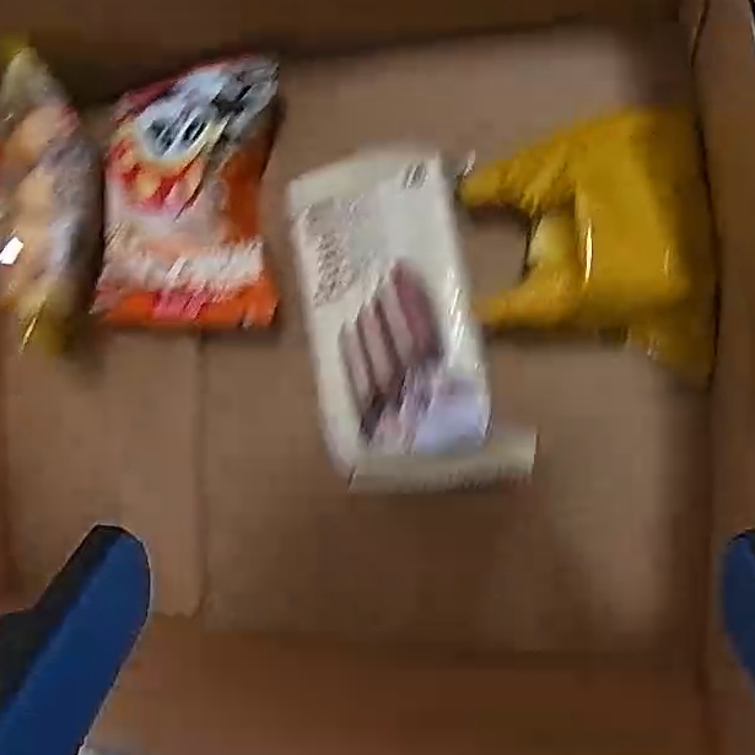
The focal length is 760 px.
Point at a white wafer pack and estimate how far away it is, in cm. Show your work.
Position in the image: (394, 316)
Edge pixels: (309, 354), (470, 305)
Size in pixels = √((470 − 309)² + (354 − 305)²) = 168 px
Real size ≈ 6.2 cm
Distance from the camera = focal length × real size ÷ size in pixels = 760 × 6.2 ÷ 168 = 28.0 cm
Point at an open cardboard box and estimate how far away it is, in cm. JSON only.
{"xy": [744, 181], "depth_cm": 19.9}
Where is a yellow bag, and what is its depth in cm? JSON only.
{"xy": [609, 230], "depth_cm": 24.9}
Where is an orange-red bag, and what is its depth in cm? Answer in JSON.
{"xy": [192, 205], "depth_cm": 29.6}
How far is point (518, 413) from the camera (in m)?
0.282
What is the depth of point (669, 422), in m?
0.270
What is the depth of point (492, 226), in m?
0.287
